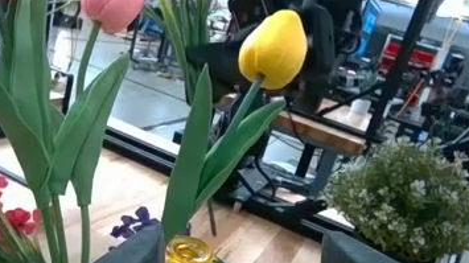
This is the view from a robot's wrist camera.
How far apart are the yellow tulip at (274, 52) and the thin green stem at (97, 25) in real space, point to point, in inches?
approx. 4.1 in
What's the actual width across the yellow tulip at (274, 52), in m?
approx. 0.039 m
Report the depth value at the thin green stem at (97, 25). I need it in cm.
approx. 24.5 cm
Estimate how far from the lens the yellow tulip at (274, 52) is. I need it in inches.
approx. 8.4 in
